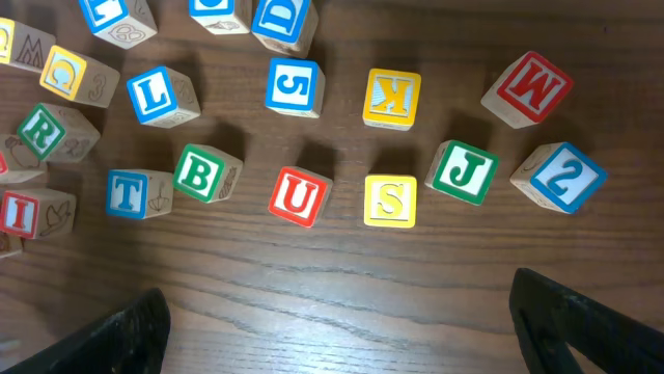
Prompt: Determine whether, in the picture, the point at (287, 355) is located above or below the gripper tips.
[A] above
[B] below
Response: [B] below

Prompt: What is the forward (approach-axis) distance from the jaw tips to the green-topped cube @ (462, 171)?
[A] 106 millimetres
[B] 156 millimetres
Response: [A] 106 millimetres

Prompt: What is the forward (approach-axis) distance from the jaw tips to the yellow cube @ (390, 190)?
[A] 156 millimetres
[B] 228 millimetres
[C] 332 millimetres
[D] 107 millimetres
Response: [D] 107 millimetres

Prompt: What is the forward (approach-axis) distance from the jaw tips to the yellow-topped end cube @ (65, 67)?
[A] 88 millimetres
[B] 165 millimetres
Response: [B] 165 millimetres

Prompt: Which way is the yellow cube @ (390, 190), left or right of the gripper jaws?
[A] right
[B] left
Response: [A] right

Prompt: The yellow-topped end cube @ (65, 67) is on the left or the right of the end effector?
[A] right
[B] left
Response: [B] left

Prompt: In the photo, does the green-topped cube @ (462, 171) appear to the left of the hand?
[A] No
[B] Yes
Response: [A] No

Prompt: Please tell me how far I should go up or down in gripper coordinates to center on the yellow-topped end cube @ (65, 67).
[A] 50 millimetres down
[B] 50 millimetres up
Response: [B] 50 millimetres up

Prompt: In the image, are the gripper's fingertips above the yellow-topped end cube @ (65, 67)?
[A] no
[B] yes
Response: [A] no

